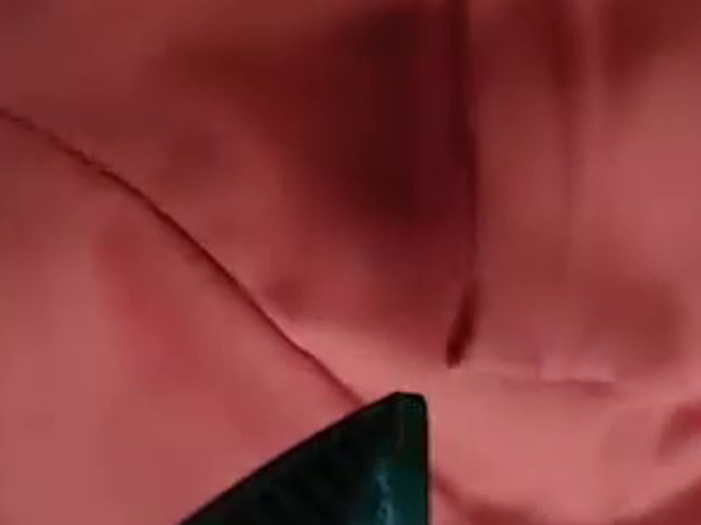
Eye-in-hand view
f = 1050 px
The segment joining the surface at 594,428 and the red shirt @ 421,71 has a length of 0.06 metres.
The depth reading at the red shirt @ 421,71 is 0.15 metres.
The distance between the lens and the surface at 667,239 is 0.15 metres.
